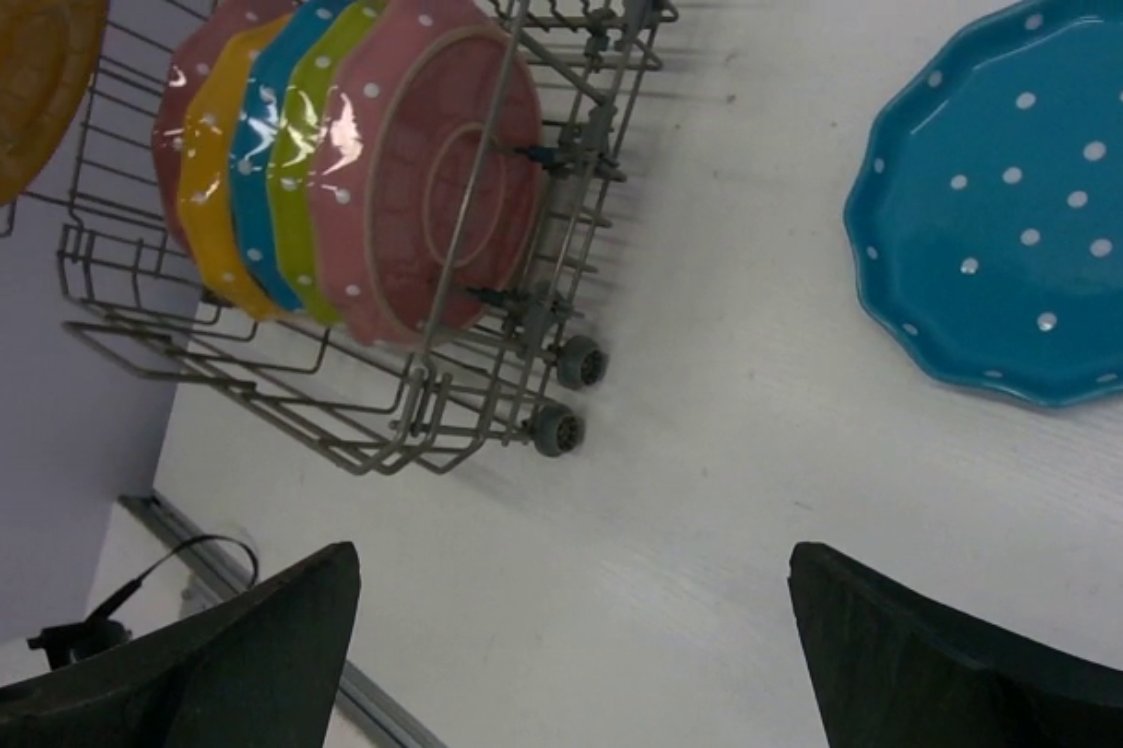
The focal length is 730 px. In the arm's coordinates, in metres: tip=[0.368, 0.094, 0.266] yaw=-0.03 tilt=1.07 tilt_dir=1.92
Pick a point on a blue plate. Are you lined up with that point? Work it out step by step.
Blue plate: at (1004, 210)
Where the gripper would land if lowered straight down: (872, 538)
Error right in the image ≈ 0.071 m
Error up in the image ≈ 0.157 m
Image right, in the arm's axes = (cos(yaw), sin(yaw)) = (cos(-0.03), sin(-0.03)) = (1.000, -0.030)
Image up, in the arm's axes = (-sin(yaw), cos(yaw)) = (0.030, 1.000)
Move = error right * image right + error up * image up = 0.071 * (1.000, -0.030) + 0.157 * (0.030, 1.000) = (0.076, 0.155) m
Target = tip + move = (0.368, 0.094) + (0.076, 0.155) = (0.444, 0.249) m
Length of the move = sqrt(0.076^2 + 0.155^2) = 0.173 m
Lined up (within 0.02 m)? 0.173 >= 0.02, so no
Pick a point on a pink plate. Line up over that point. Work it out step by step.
Pink plate: at (413, 91)
Where the gripper would land if lowered straight down: (872, 538)
Error right in the image ≈ -0.155 m
Error up in the image ≈ 0.211 m
Image right, in the arm's axes = (cos(yaw), sin(yaw)) = (cos(-0.03), sin(-0.03)) = (1.000, -0.030)
Image up, in the arm's axes = (-sin(yaw), cos(yaw)) = (0.030, 1.000)
Move = error right * image right + error up * image up = -0.155 * (1.000, -0.030) + 0.211 * (0.030, 1.000) = (-0.149, 0.216) m
Target = tip + move = (0.368, 0.094) + (-0.149, 0.216) = (0.219, 0.310) m
Length of the move = sqrt((-0.149)^2 + 0.216^2) = 0.262 m
Lined up to begin with (within 0.02 m)? 0.262 >= 0.02, so no
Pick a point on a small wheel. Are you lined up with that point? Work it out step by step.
Small wheel: at (581, 363)
Where the gripper would land if lowered straight down: (872, 538)
Error right in the image ≈ -0.163 m
Error up in the image ≈ 0.110 m
Image right, in the arm's axes = (cos(yaw), sin(yaw)) = (cos(-0.03), sin(-0.03)) = (1.000, -0.030)
Image up, in the arm's axes = (-sin(yaw), cos(yaw)) = (0.030, 1.000)
Move = error right * image right + error up * image up = -0.163 * (1.000, -0.030) + 0.110 * (0.030, 1.000) = (-0.160, 0.115) m
Target = tip + move = (0.368, 0.094) + (-0.160, 0.115) = (0.208, 0.209) m
Length of the move = sqrt((-0.160)^2 + 0.115^2) = 0.197 m
Lined up (within 0.02 m)? 0.197 >= 0.02, so no
